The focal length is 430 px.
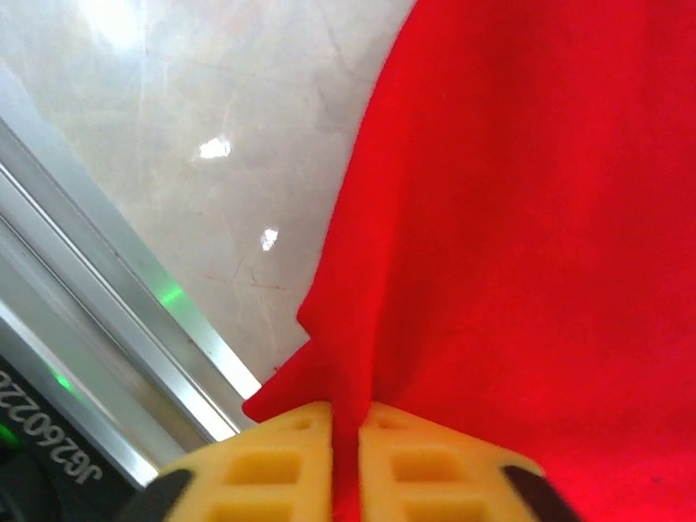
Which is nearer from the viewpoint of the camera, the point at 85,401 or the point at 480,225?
the point at 480,225

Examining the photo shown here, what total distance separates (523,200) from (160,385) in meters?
0.105

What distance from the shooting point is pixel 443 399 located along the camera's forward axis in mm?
89

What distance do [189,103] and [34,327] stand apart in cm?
7.0

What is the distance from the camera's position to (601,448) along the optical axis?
0.091 m

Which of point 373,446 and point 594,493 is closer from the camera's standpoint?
point 373,446

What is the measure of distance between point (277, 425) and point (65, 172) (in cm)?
7.8

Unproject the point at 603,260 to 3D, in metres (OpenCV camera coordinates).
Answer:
(0.049, 0.000, 0.080)

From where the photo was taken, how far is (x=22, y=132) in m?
0.098

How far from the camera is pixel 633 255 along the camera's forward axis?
0.079 metres

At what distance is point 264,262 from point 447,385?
0.148ft

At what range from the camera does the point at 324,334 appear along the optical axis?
0.085 meters

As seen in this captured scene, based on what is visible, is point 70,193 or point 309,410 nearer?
point 309,410

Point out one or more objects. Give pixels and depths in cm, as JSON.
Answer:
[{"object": "red cloth", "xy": [523, 218], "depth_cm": 7.8}]

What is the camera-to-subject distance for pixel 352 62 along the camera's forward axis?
0.233 feet

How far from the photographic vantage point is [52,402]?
0.104 meters

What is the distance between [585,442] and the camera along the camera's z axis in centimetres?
9.1

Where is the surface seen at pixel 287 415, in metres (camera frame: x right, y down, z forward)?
(-0.010, 0.029, 0.081)
